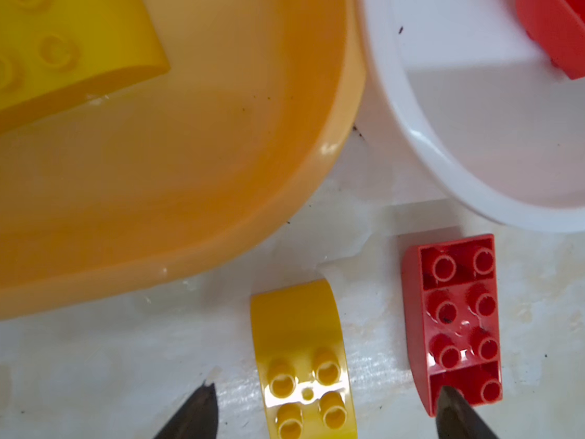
To approach the long red brick @ (456, 319) from the side facing the curved yellow brick @ (303, 372), do I come in from the right or left, in the camera view? Answer in JSON.
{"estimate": "left"}
If the gripper pulled the long red brick @ (456, 319) sideways toward itself, which way would the long red brick @ (456, 319) slide, right or left, from the camera's view? Answer in JSON.
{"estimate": "left"}
Someone sees this photo reflected in a mirror. Which half, right or left, should they look at to find the part of the yellow bin @ (158, 199)? Answer in JSON.
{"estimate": "right"}
